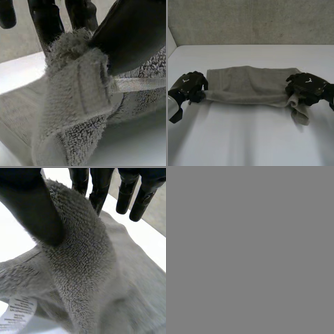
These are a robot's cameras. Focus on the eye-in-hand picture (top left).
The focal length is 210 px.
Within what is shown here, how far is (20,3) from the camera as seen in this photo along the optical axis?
2.133ft

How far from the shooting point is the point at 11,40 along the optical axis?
2.187ft

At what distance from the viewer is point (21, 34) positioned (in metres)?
0.679

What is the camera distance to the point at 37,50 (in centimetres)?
72.1
